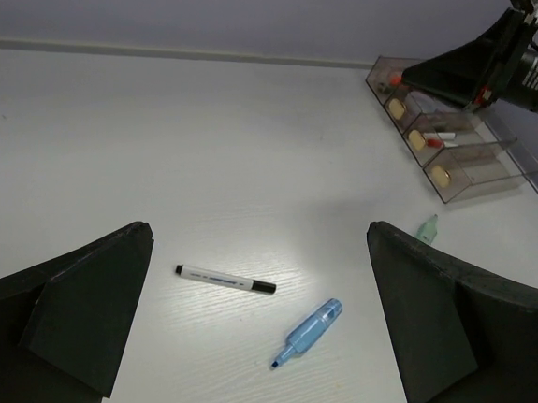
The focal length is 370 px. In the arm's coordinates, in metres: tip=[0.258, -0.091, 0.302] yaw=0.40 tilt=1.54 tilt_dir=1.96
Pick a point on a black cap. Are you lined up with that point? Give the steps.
Black cap: at (261, 286)
Going straight down, the gripper lands at: (184, 370)
Gap right in the picture ≈ 0.078 m
Gap up in the picture ≈ 0.098 m
Picture right, in the arm's axes = (cos(yaw), sin(yaw)) = (cos(0.40), sin(0.40)) = (0.921, 0.389)
Picture up, in the arm's axes = (-sin(yaw), cos(yaw)) = (-0.389, 0.921)
Move = gap right × picture right + gap up × picture up = 0.078 × (0.921, 0.389) + 0.098 × (-0.389, 0.921) = (0.034, 0.121) m
Target = tip + move = (0.258, -0.091) + (0.034, 0.121) = (0.292, 0.030) m
Distance to move = √(0.034² + 0.121²) = 0.126 m
Lined up (within 0.02 m)? 0.126 ≥ 0.02, so no
